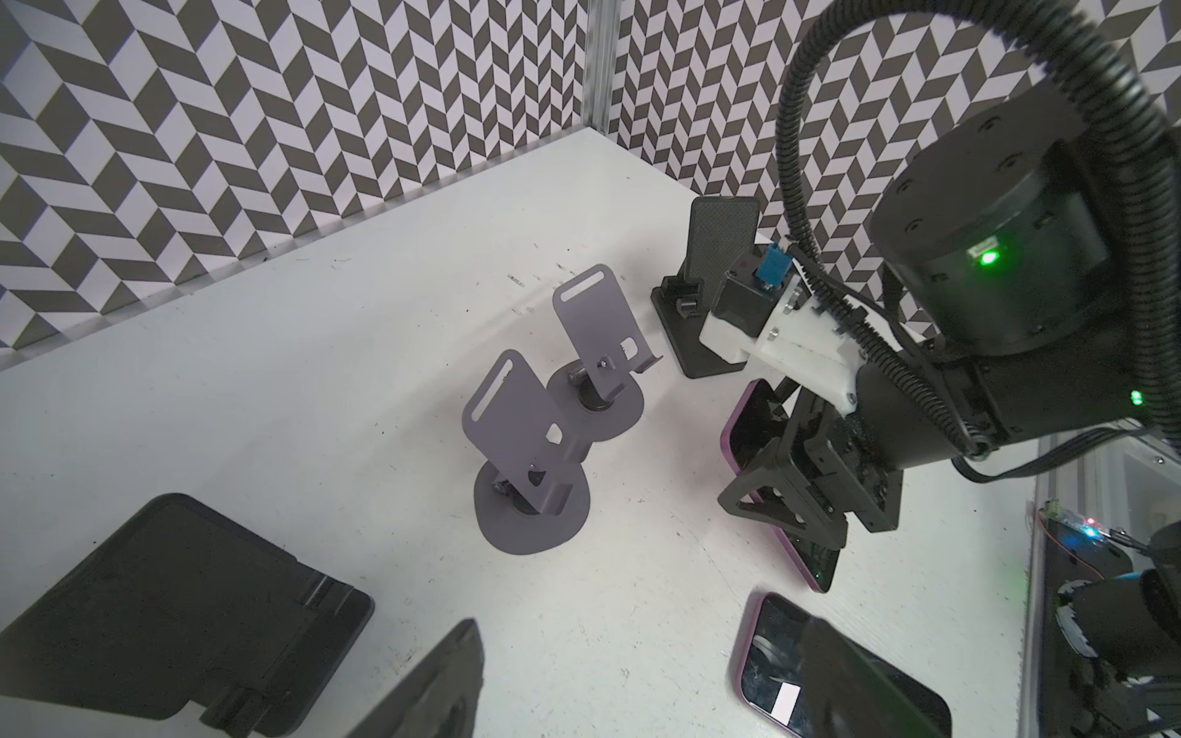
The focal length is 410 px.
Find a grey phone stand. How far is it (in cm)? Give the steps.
Pixel: (609, 339)
Opposite edges: (556, 289), (632, 425)
Size in pixels = √((632 − 556)² + (425 − 289)²) = 156 px
Real size ≈ 13.0 cm
Distance = focal length × real size ÷ size in pixels = 410 × 13.0 ÷ 156 = 34.2 cm
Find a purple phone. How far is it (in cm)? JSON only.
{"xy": [752, 426], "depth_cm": 27.3}
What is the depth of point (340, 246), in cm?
40.3
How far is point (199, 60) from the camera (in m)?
0.31
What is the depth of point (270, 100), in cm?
35.3
